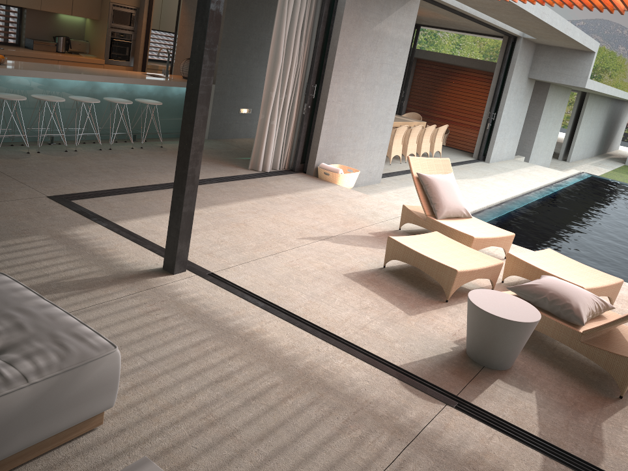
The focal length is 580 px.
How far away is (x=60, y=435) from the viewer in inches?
95.8

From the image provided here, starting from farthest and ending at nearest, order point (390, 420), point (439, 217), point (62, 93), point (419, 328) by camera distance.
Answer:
point (62, 93)
point (439, 217)
point (419, 328)
point (390, 420)

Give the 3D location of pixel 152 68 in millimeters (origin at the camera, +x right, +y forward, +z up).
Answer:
(-2990, 10422, 3086)

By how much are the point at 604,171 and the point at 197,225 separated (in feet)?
74.3

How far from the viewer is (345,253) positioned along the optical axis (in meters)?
5.40

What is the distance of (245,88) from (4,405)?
322 inches

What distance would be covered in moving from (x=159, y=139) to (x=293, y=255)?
3.89m

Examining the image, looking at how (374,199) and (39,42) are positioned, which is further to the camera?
(39,42)

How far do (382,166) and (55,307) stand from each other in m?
7.82

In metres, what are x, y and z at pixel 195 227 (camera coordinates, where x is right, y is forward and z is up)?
(-1.09, 5.31, 0.07)

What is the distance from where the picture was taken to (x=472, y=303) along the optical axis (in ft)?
12.4

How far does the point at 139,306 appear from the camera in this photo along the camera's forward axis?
3696mm

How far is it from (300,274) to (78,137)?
4.49m

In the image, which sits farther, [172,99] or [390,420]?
[172,99]

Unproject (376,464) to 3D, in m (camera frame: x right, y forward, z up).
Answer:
(0.28, 2.73, -1.04)

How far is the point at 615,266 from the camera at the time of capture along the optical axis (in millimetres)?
7840

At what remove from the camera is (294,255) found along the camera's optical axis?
16.8ft

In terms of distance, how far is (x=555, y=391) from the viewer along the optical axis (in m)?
3.71

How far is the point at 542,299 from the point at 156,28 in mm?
8911

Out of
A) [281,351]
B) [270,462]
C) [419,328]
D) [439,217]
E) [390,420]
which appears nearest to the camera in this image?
[270,462]

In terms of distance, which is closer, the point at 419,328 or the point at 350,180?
the point at 419,328

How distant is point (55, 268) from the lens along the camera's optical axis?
3.98 meters

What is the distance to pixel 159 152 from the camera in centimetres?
784
